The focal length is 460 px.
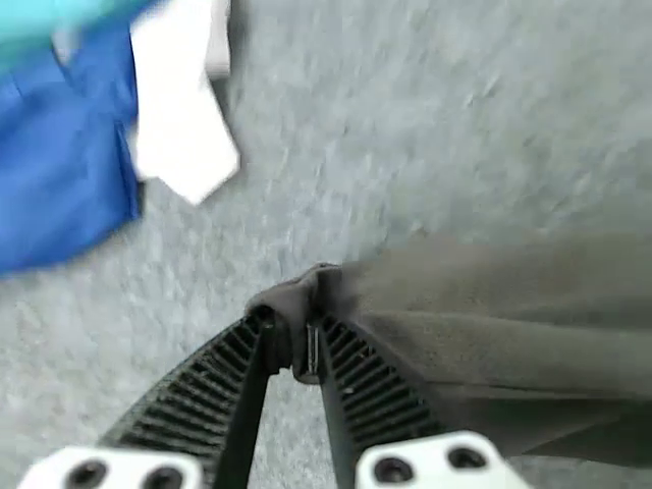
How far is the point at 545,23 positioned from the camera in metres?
0.204

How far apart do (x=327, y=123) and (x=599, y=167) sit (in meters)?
0.119

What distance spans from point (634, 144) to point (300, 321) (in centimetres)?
17.1

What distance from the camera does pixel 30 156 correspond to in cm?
19.5

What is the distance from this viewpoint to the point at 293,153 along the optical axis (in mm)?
211

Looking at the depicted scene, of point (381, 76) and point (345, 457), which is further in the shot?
point (381, 76)

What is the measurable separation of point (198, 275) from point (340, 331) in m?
0.110

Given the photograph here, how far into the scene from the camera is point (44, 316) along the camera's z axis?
0.709 ft

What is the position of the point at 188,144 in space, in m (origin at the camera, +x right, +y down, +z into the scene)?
(-0.057, -0.043, 0.211)

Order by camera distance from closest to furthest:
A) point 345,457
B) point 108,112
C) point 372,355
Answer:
point 345,457
point 372,355
point 108,112

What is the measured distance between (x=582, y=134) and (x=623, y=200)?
0.033 meters

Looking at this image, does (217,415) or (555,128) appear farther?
(555,128)

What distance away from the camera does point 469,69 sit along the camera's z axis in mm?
206

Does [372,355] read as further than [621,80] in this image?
No

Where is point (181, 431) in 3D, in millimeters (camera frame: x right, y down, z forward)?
(-23, 34, 83)

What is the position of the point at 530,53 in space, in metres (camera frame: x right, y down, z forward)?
(0.095, -0.081, 0.204)

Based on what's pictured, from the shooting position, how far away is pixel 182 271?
0.212 m

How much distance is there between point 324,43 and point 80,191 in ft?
0.410

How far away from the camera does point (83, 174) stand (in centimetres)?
19.3

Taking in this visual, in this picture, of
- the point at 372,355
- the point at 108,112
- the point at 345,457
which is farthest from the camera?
the point at 108,112

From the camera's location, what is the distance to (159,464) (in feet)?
0.237

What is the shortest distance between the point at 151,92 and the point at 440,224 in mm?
144

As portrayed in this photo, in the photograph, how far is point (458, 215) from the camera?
0.665 feet
